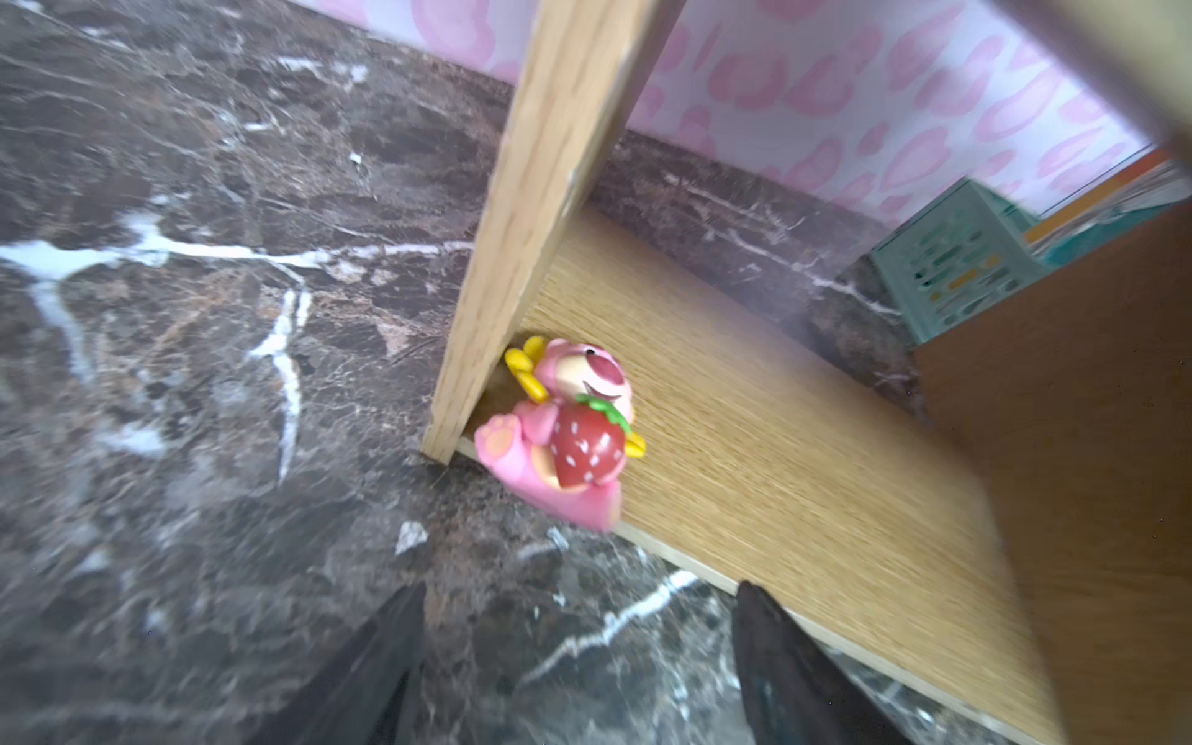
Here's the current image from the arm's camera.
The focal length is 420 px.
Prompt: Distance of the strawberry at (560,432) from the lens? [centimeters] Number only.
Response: 11.3

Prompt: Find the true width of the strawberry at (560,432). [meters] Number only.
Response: 0.020

